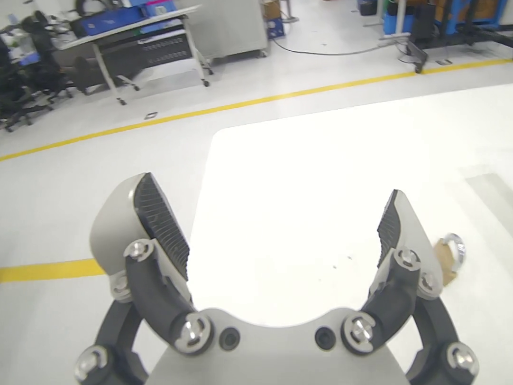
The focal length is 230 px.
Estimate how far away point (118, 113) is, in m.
2.465
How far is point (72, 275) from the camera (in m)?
1.150
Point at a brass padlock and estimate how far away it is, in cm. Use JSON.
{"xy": [449, 264], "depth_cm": 23.4}
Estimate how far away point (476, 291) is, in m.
0.240
